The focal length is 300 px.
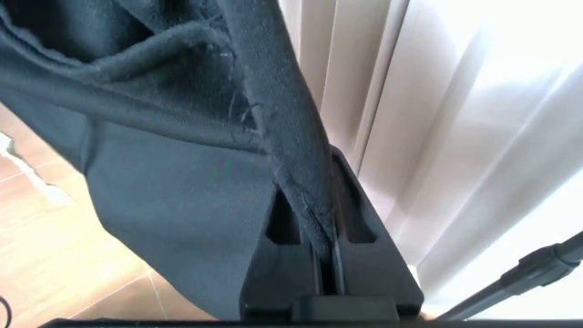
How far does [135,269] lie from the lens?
105.6 cm

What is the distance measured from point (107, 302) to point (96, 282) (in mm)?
89

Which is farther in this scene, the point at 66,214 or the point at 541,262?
the point at 66,214

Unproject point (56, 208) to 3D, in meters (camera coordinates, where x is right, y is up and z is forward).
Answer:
(-0.951, -0.178, 1.178)

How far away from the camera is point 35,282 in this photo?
99.5 centimetres

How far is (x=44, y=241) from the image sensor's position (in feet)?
3.56

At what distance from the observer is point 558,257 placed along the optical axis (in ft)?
0.96

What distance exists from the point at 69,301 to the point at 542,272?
4.116ft

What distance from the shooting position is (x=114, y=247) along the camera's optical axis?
1.09 meters

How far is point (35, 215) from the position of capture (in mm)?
1153

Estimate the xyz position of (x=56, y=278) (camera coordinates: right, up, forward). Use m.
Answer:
(-0.814, -0.399, 1.010)

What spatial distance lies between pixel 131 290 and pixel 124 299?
34mm

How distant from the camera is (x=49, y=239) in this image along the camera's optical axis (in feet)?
3.59

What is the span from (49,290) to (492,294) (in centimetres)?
127.1

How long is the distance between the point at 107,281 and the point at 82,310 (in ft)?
0.34

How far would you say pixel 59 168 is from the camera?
1301 mm

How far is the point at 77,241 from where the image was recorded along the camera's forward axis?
1.09 m

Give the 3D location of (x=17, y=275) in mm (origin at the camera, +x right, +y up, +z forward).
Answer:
(-949, -389, 1008)

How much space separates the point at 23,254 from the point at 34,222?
13.0 cm
